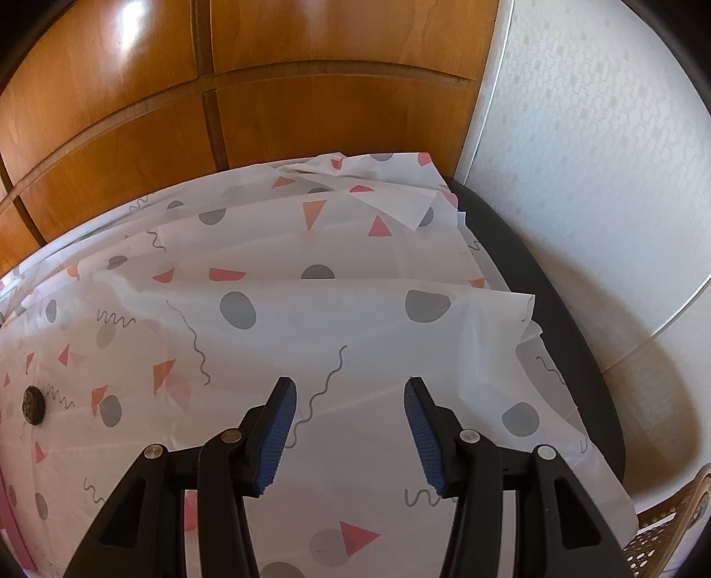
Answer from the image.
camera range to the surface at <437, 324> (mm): 178
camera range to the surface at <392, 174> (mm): 283
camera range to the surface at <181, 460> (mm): 64
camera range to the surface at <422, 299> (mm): 176
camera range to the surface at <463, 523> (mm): 43
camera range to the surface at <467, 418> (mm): 182
